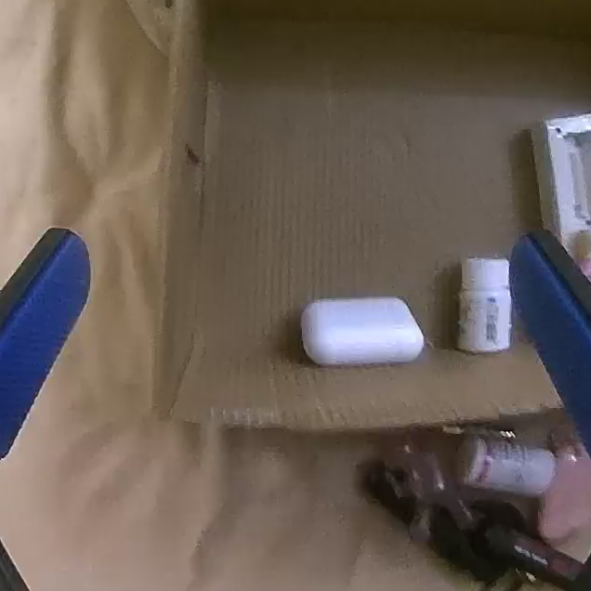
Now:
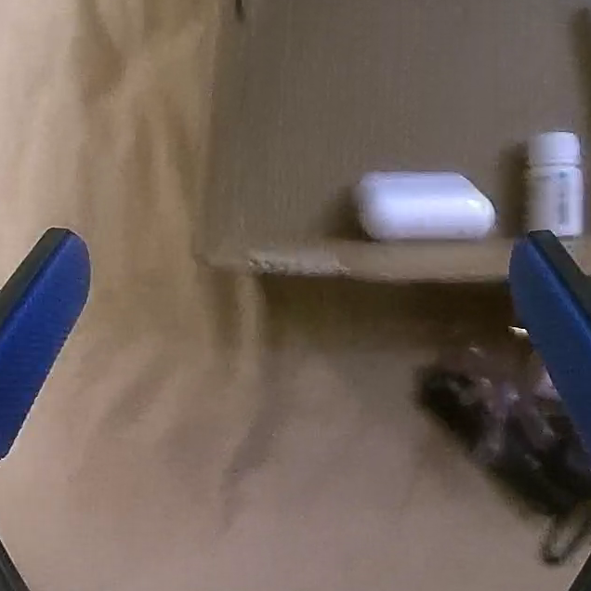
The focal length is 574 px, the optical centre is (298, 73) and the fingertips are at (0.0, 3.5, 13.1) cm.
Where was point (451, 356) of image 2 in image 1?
[387, 453]
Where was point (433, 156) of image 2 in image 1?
[374, 281]
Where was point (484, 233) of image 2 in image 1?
[414, 357]
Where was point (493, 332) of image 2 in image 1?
[425, 433]
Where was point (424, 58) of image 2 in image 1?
[367, 189]
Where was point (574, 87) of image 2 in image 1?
[511, 209]
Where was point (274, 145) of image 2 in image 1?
[228, 273]
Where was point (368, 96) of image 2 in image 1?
[314, 228]
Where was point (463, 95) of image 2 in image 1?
[403, 223]
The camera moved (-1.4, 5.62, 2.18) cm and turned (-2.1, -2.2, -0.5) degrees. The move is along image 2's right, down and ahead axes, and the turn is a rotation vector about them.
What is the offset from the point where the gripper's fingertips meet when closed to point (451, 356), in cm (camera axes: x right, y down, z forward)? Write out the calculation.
Match in image 1: (387, 453)
Lens distortion: too large to triangulate
Depth ≈ 21.7 cm
Right of the camera ≈ 6.5 cm
Down from the camera ≈ 12.0 cm
From the fingertips = (right, down, depth) − fingertips = (6.5, 12.0, 21.7) − (0.0, 3.5, 13.1) = (6.5, 8.5, 8.6) cm
Would the fingertips close on that exact spot? no
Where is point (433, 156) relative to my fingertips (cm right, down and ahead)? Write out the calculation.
Match in image 1: (374, 281)
Lens distortion: too large to triangulate
Depth ≈ 25.4 cm
Right of the camera ≈ 6.1 cm
Down from the camera ≈ 3.8 cm
From the fingertips = (right, down, depth) − fingertips = (6.1, 3.8, 25.4) − (0.0, 3.5, 13.1) = (6.1, 0.3, 12.3) cm
Would the fingertips close on that exact spot? no
